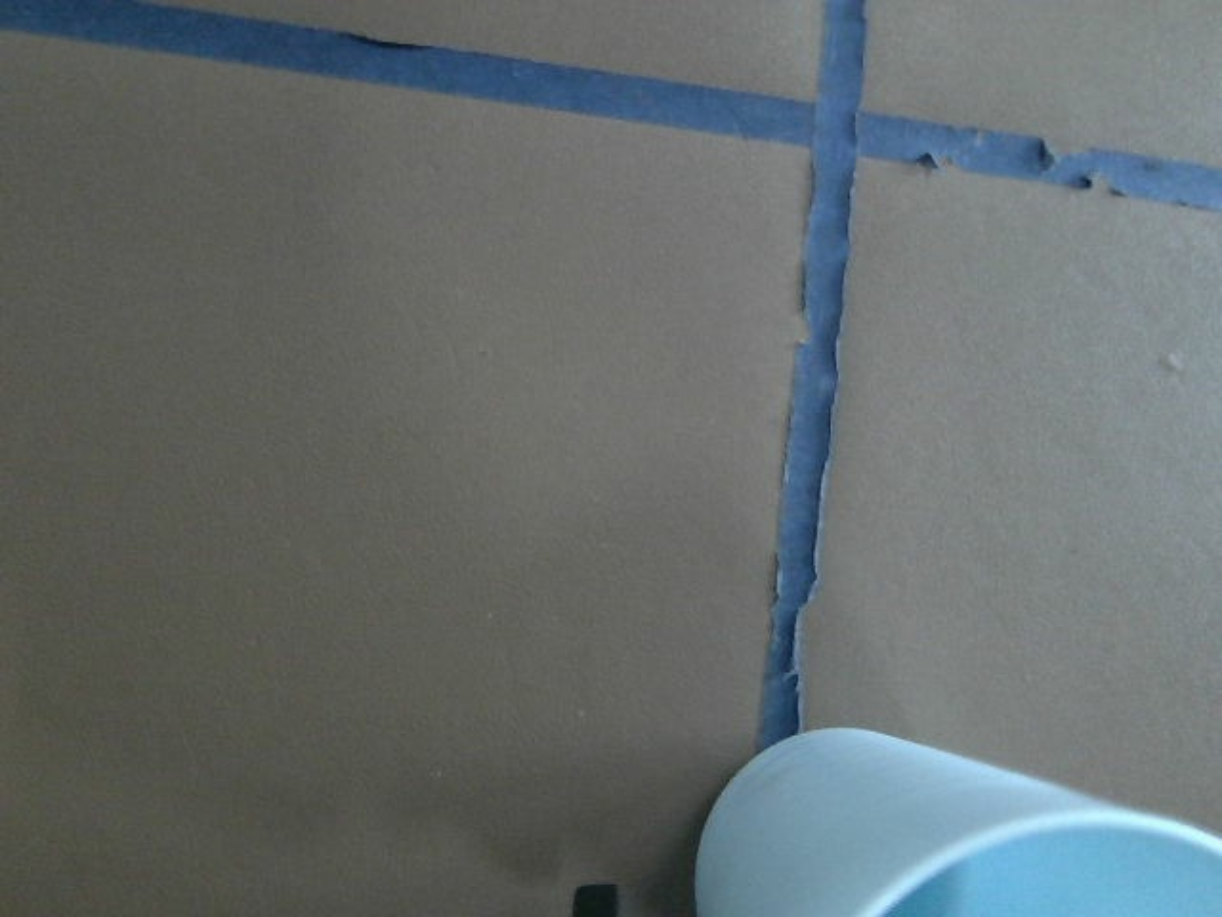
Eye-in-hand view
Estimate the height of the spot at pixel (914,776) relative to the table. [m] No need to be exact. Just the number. 0.02
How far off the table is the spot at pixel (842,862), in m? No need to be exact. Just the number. 0.04
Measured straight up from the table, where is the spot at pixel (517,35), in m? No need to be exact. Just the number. 0.00
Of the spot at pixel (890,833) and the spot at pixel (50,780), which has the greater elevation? spot at pixel (890,833)
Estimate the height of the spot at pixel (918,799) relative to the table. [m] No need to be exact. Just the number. 0.03
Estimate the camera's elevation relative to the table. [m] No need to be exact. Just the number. 0.18
